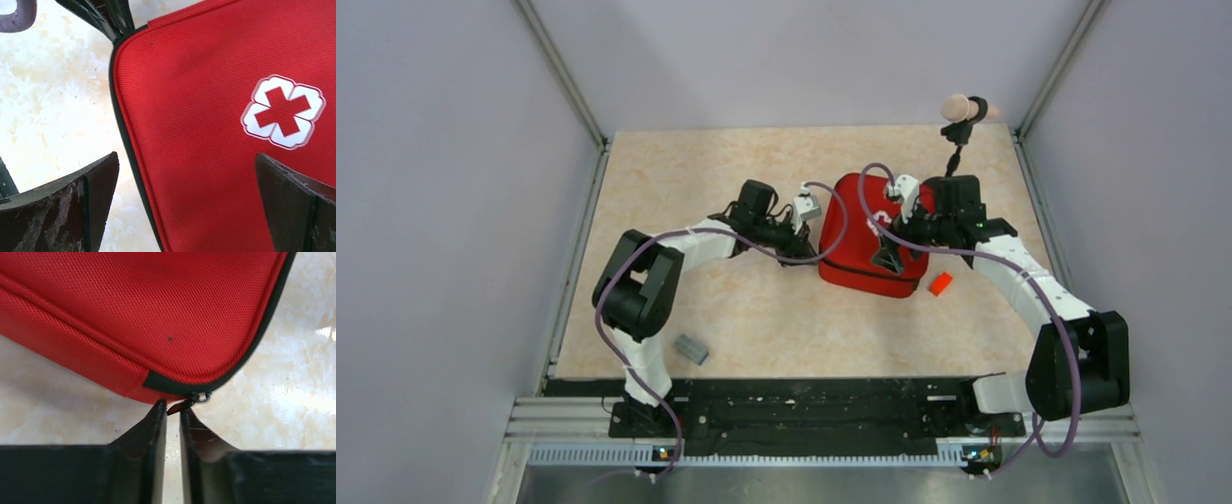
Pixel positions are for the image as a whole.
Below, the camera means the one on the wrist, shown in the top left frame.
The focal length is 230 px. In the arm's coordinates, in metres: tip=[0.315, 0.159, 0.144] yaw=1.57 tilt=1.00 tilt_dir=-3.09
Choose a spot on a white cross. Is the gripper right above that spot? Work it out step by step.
White cross: at (283, 111)
Going straight down, the gripper lands at: (191, 158)
Gap right in the image ≈ 0.074 m
Gap up in the image ≈ 0.037 m
Image right, in the arm's axes = (cos(yaw), sin(yaw)) = (cos(1.57), sin(1.57)) = (0.001, 1.000)
Image up, in the arm's axes = (-sin(yaw), cos(yaw)) = (-1.000, 0.001)
Move = gap right · image right + gap up · image up = 0.074 · (0.001, 1.000) + 0.037 · (-1.000, 0.001) = (-0.037, 0.074) m
Goal = tip + move = (0.315, 0.159) + (-0.037, 0.074) = (0.278, 0.233) m
Distance to move = √((-0.037)² + 0.074²) = 0.083 m
Lined up (within 0.02 m)? 0.083 ≥ 0.02, so no
